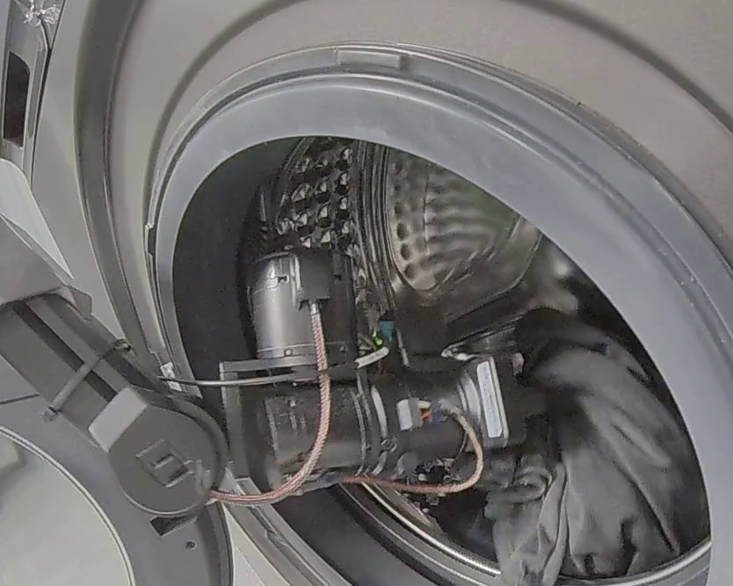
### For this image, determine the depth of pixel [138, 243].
About 26.1 centimeters.

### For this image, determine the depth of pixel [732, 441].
About 7.5 centimeters.

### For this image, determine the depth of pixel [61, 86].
About 21.7 centimeters.

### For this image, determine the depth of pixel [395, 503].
About 34.0 centimeters.

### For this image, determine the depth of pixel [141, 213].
About 23.9 centimeters.

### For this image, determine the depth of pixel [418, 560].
About 30.3 centimeters.

